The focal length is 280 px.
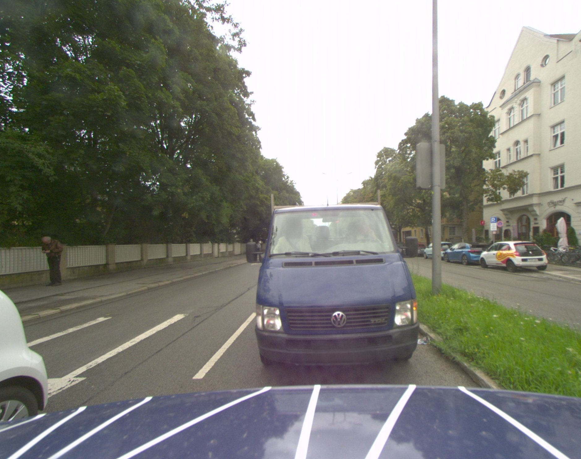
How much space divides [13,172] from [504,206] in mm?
35073

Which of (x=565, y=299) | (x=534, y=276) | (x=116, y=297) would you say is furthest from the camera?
(x=534, y=276)

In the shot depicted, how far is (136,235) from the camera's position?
1733 centimetres

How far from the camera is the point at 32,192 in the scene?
11035 mm

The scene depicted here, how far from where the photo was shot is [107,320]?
6.94 metres

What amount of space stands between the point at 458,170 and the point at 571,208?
869 cm

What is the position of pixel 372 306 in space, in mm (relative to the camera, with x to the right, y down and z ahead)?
(840, 791, 2745)

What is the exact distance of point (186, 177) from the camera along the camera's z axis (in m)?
14.5

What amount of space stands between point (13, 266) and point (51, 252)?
1150 millimetres

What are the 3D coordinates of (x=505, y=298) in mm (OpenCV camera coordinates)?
(6248, 2003, 7455)

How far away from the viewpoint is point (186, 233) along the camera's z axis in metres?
23.1

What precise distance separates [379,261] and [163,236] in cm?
1955

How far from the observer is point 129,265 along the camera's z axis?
53.7ft

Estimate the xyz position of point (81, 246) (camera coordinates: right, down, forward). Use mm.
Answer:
(-9101, 821, 13379)

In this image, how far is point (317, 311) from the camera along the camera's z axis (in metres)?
2.78

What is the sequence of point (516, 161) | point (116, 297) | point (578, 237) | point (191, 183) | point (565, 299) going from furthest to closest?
point (516, 161), point (578, 237), point (191, 183), point (116, 297), point (565, 299)

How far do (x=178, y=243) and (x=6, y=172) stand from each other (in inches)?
597

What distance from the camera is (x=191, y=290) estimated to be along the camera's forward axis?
35.6 feet

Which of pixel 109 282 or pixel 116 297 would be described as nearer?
pixel 116 297

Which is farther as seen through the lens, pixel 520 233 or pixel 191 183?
pixel 520 233

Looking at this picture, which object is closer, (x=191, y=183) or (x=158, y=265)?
(x=191, y=183)

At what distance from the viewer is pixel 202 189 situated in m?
14.6

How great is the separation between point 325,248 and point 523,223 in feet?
98.3
